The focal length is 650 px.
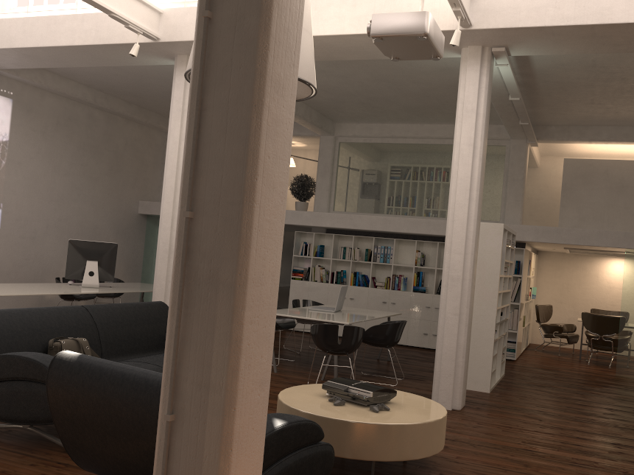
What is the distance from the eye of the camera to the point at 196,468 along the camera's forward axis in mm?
3009

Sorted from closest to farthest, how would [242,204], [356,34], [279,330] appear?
[242,204]
[356,34]
[279,330]

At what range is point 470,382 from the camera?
408 inches

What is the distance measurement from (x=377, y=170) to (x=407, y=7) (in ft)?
25.6

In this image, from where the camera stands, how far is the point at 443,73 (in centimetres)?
1147

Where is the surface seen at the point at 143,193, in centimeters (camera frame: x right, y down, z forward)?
(-469, -120, 1791)

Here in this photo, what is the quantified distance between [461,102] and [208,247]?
6.77 meters

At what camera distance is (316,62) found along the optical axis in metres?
11.6

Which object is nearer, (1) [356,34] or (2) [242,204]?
(2) [242,204]

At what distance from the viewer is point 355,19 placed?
8918mm

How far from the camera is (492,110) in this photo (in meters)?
13.8

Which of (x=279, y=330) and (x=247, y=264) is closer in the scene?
(x=247, y=264)

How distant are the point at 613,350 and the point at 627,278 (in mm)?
2030

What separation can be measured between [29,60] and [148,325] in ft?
21.5

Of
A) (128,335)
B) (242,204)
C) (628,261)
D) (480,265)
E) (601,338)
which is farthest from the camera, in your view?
(601,338)

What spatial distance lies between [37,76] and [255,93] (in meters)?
12.5

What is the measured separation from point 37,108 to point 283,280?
31.0ft

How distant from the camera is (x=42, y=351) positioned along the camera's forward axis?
666cm

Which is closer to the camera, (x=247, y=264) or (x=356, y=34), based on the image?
(x=247, y=264)

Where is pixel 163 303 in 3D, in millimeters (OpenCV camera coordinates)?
(-2080, 898, 8911)

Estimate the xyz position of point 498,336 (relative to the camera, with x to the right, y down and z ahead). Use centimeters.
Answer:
(304, 166, 1085)

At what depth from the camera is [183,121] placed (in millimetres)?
10776

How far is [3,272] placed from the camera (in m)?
13.9
